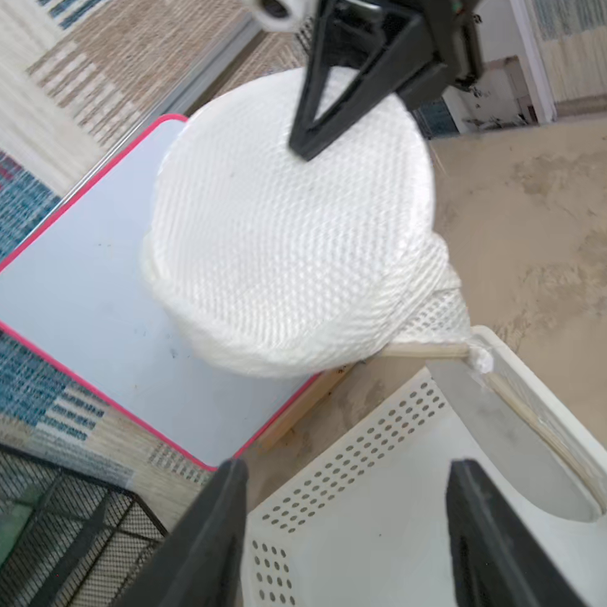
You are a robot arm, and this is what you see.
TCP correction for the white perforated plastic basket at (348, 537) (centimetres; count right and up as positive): [-0.3, -38.3]
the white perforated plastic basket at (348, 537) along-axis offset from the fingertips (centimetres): 20.7
